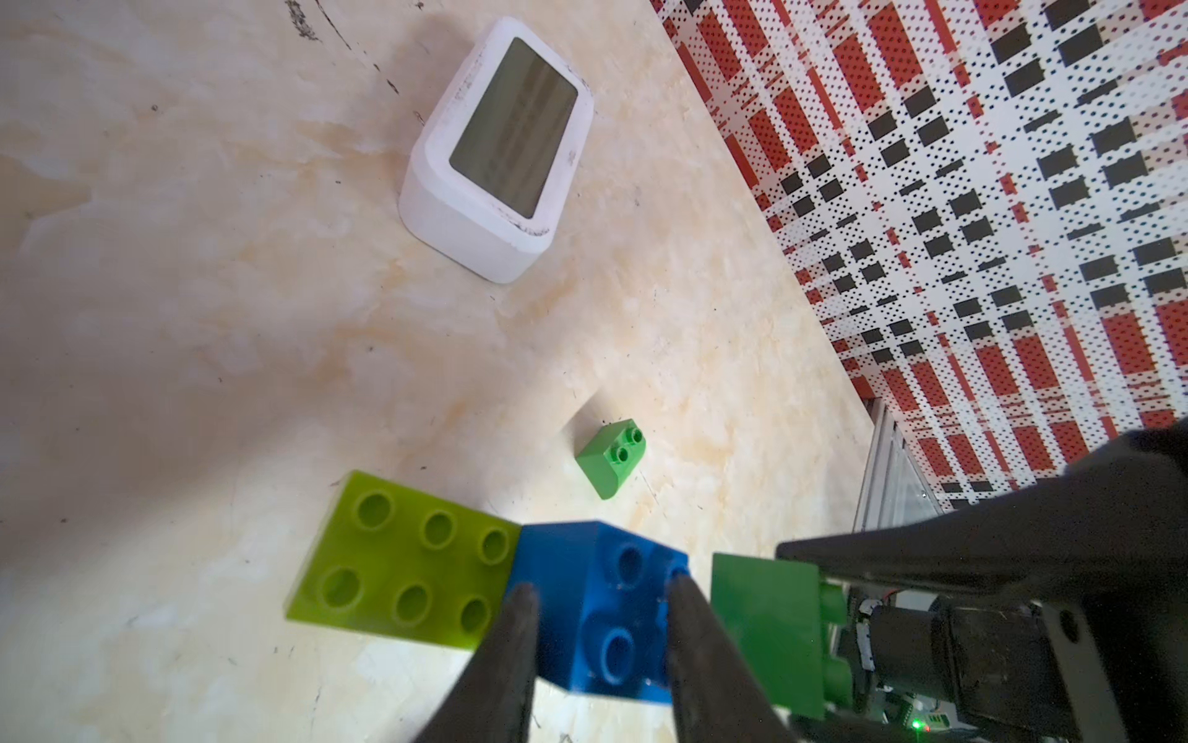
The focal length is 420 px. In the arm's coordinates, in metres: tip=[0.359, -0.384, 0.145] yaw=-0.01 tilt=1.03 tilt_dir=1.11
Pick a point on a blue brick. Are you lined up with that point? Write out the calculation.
Blue brick: at (604, 611)
Going straight down, the gripper lands at: (599, 603)
Gap right in the image: about -0.003 m
Gap up in the image: about -0.001 m
Image right, in the arm's axes = (cos(yaw), sin(yaw)) = (cos(-0.01), sin(-0.01)) = (1.000, -0.010)
Image up, in the arm's axes = (-sin(yaw), cos(yaw)) = (0.010, 1.000)
Move = gap right * image right + gap up * image up = -0.003 * (1.000, -0.010) + (-0.001) * (0.010, 1.000) = (-0.003, -0.001) m
Target = tip + move = (0.359, -0.384) + (-0.003, -0.001) = (0.356, -0.385) m
Distance to move = sqrt((-0.003)^2 + (-0.001)^2) = 0.003 m
Lined up (within 0.02 m)? 0.003 < 0.02, so yes
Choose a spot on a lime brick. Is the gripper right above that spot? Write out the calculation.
Lime brick: at (404, 566)
Going straight down, the gripper lands at: (599, 603)
Gap right in the image: about -0.037 m
Gap up in the image: about 0.007 m
Image right, in the arm's axes = (cos(yaw), sin(yaw)) = (cos(-0.01), sin(-0.01)) = (1.000, -0.010)
Image up, in the arm's axes = (-sin(yaw), cos(yaw)) = (0.010, 1.000)
Move = gap right * image right + gap up * image up = -0.037 * (1.000, -0.010) + 0.007 * (0.010, 1.000) = (-0.037, 0.007) m
Target = tip + move = (0.359, -0.384) + (-0.037, 0.007) = (0.322, -0.377) m
Distance to move = sqrt((-0.037)^2 + 0.007^2) = 0.038 m
Lined up (within 0.02 m)? 0.038 >= 0.02, so no
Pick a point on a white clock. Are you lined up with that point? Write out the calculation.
White clock: at (494, 148)
Going straight down, the gripper lands at: (599, 603)
Gap right in the image: about -0.015 m
Gap up in the image: about 0.191 m
Image right, in the arm's axes = (cos(yaw), sin(yaw)) = (cos(-0.01), sin(-0.01)) = (1.000, -0.010)
Image up, in the arm's axes = (-sin(yaw), cos(yaw)) = (0.010, 1.000)
Move = gap right * image right + gap up * image up = -0.015 * (1.000, -0.010) + 0.191 * (0.010, 1.000) = (-0.013, 0.191) m
Target = tip + move = (0.359, -0.384) + (-0.013, 0.191) = (0.346, -0.193) m
Distance to move = sqrt((-0.013)^2 + 0.191^2) = 0.191 m
Lined up (within 0.02 m)? 0.191 >= 0.02, so no
